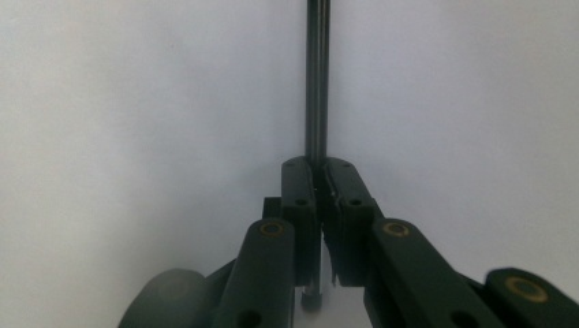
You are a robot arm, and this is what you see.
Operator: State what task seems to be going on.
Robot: Gripping a slim, dark rod
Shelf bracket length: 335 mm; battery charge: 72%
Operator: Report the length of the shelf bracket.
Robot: 335 mm
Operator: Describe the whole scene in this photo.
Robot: A black, jointed gripper reaches in from the bottom of the view with its fingers closed around a slim, dark rod. The rod runs up past the top edge of the photo. Behind it is a plain, pale surface with soft shading and nothing else on it.
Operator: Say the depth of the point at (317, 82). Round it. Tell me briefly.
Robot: Close to 0.09 metres.
